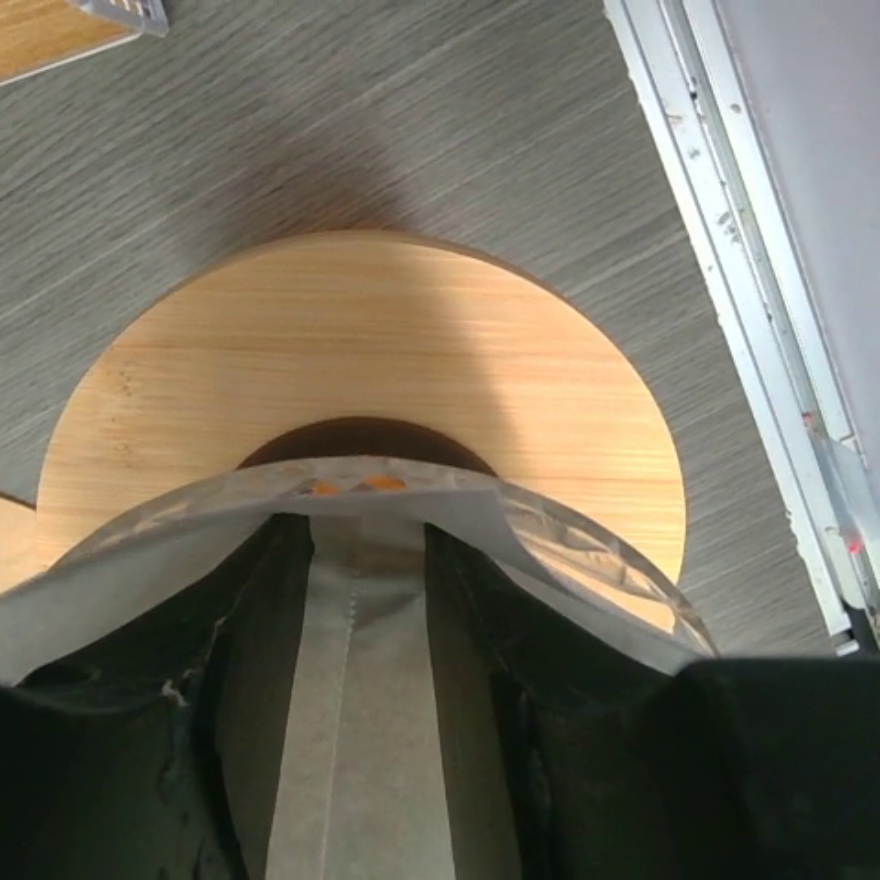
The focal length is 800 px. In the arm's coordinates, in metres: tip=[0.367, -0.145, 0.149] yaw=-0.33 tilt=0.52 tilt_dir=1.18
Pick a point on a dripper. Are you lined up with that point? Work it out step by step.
Dripper: at (365, 569)
Where the gripper would land: (360, 532)
Error right in the image ≈ 0.001 m
Error up in the image ≈ 0.000 m
Image right, in the arm's axes = (cos(yaw), sin(yaw)) = (cos(-0.33), sin(-0.33)) = (0.946, -0.324)
Image up, in the arm's axes = (-sin(yaw), cos(yaw)) = (0.324, 0.946)
Move = error right × image right + error up × image up = 0.001 × (0.946, -0.324) + 0.000 × (0.324, 0.946) = (0.001, 0.000) m
New position = tip + move = (0.367, -0.145) + (0.001, 0.000) = (0.368, -0.145) m
Length of the move = √(0.001² + 0.000²) = 0.001 m
Lined up (within 0.02 m)? 0.001 < 0.02, so yes
